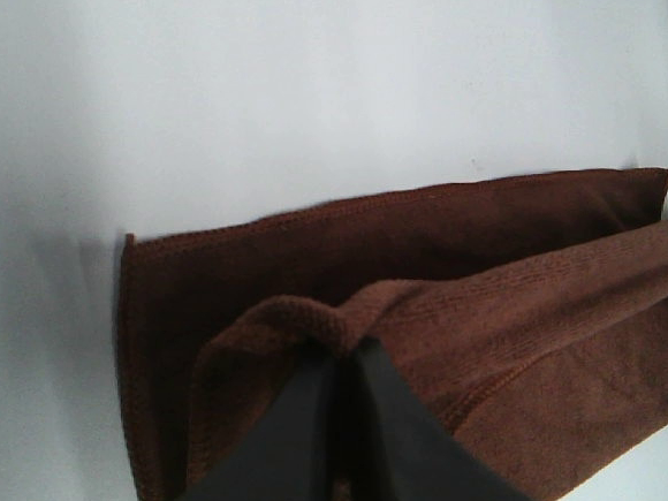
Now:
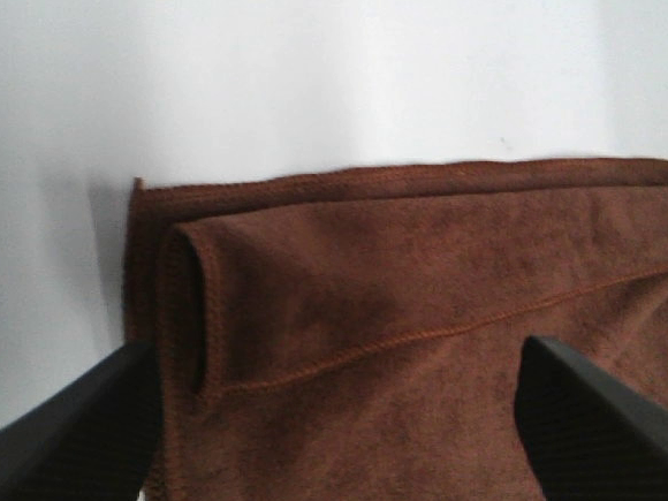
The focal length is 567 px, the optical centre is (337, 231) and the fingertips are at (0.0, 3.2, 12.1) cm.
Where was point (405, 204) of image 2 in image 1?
[382, 232]
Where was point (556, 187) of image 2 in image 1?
[518, 204]
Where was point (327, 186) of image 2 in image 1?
[309, 221]
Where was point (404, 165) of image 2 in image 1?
[380, 194]
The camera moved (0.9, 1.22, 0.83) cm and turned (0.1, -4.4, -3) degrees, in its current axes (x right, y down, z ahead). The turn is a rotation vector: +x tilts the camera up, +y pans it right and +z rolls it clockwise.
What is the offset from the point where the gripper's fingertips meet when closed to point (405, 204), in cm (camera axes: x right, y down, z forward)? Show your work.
Same point in image 1: (382, 232)
Lens distortion: small
Without the rotation = (382, 232) rotated by (-0.1, 4.4, 3) degrees = (426, 237)
Shift in y = 237 - 204 = 33 px
Pixels from centre = 237 - 231 = 6 px
Depth = (focal length × move down - pixels from centre × move ahead) / shift = (567 × 1.22 - 6 × 0.83) / 33 = (691.74 - 4.98) / 33 = 686.76 / 33 = 20.8 cm
Right of the camera = (x - centre x) × depth / focal length = (405 - 337) × 20.8 / 567 = 2.5 cm
Down from the camera = (y - centre y) × depth / focal length = (204 - 231) × 20.8 / 567 = -1.0 cm
From the fingertips = (right, down, depth) - fingertips = (2.5, -1.0, 20.8) - (0.0, 3.2, 12.1) = (2.5, -4.2, 8.7) cm
Would closing now pinch that exact spot? no
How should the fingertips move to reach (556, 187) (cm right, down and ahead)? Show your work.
Same point in image 1: (518, 204)
Lens distortion: small
Without the rotation = (518, 204) rotated by (-0.1, 4.4, 3) degrees = (568, 215)
Shift in y = 215 - 187 = 28 px
Pixels from centre = 215 - 231 = -16 px
Depth = (focal length × move down - pixels from centre × move ahead) / shift = (567 × 1.22 - (-16) × 0.83) / 28 = (691.74 - (-13.28)) / 28 = 705.02 / 28 = 25.2 cm
Right of the camera = (x - centre x) × depth / focal length = (556 - 337) × 25.2 / 567 = 9.7 cm
Down from the camera = (y - centre y) × depth / focal length = (187 - 231) × 25.2 / 567 = -2.0 cm
From the fingertips = (right, down, depth) - fingertips = (9.7, -2.0, 25.2) - (0.0, 3.2, 12.1) = (9.7, -5.2, 13.1) cm
Would closing now pinch that exact spot? no
